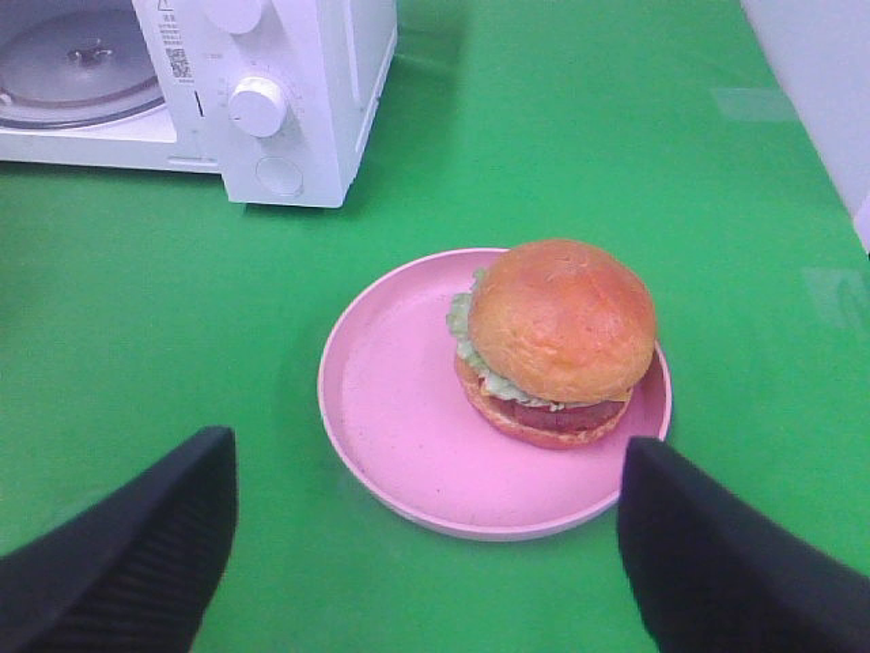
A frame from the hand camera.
1. To put the microwave at (254,94) at the image centre by sliding the object itself, should it move right or left?
Right
2. A hand reaching in from which edge of the photo is more likely to knock the microwave at (254,94), left or right?
Left
